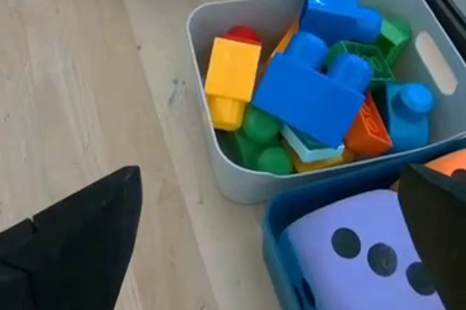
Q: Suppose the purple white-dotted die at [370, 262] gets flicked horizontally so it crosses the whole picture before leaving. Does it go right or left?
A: left
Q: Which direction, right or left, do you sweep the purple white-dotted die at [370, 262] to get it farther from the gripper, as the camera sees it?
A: right
